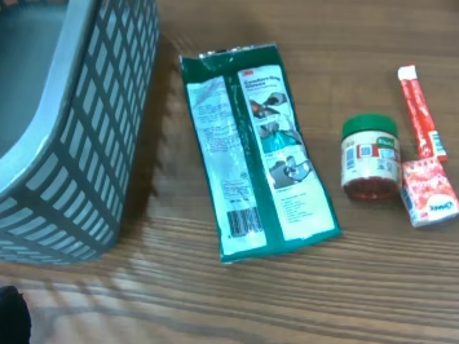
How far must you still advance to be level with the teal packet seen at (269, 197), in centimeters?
It's 34.9 centimeters.
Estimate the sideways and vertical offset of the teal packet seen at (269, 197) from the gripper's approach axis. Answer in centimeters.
It's 0.4 centimeters right and 18.0 centimeters down.
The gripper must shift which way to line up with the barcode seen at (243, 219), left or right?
Looks like left.
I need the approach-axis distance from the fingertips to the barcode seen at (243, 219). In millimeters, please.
The barcode seen at (243, 219): 327 millimeters.
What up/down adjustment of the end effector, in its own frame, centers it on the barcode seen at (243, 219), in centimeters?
Move 19.5 centimeters down.
